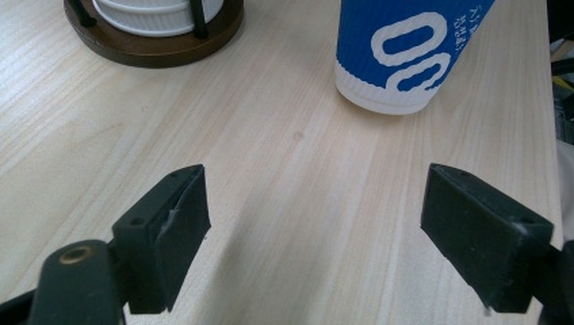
**Question:** Estimate depth: pixel 505,52.
**Answer:** 8.8 inches

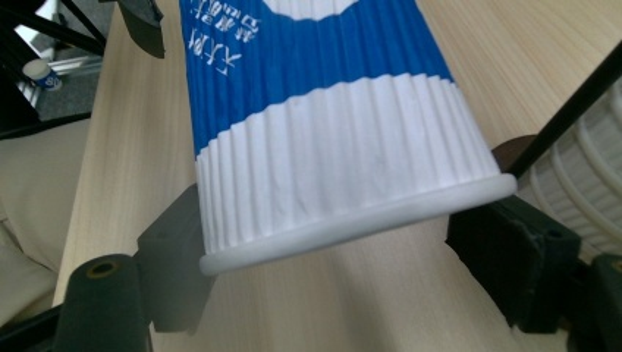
**Question:** Estimate depth: pixel 412,239.
**Answer:** 6.6 inches

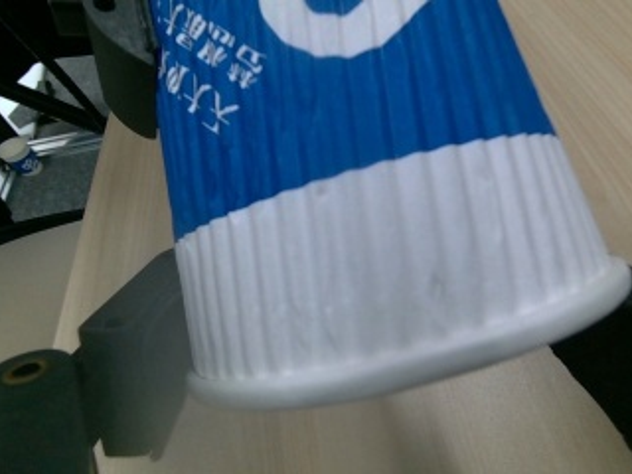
**Question:** Estimate depth: pixel 496,289.
**Answer:** 2.0 inches

